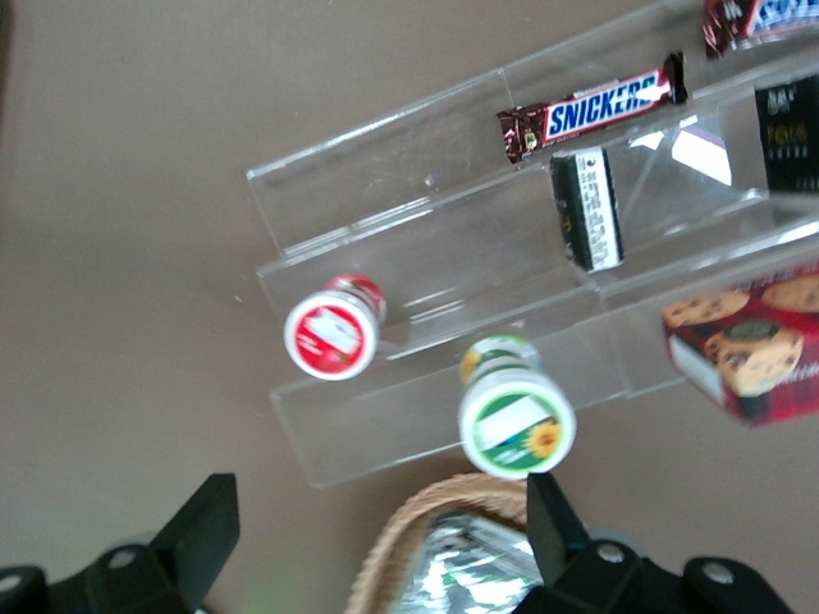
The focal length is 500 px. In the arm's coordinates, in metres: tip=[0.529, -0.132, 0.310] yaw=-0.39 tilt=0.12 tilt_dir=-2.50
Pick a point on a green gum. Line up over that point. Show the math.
Green gum: at (515, 416)
Spot straight below the gripper: (427, 285)
Offset right in the picture: about 0.052 m
Offset up in the picture: about -0.022 m
Picture right, in the arm's axes = (cos(yaw), sin(yaw)) = (cos(-0.39), sin(-0.39)) = (0.925, -0.380)
Picture up, in the arm's axes = (-sin(yaw), cos(yaw)) = (0.380, 0.925)
Move = offset right * picture right + offset up * picture up = 0.052 * (0.925, -0.380) + (-0.022) * (0.380, 0.925) = (0.040, -0.040) m
New position = tip + move = (0.529, -0.132) + (0.040, -0.040) = (0.569, -0.172) m
Distance to move = sqrt(0.040^2 + (-0.040)^2) = 0.057 m
Lined up to begin with (within 0.02 m)? 0.057 >= 0.02, so no
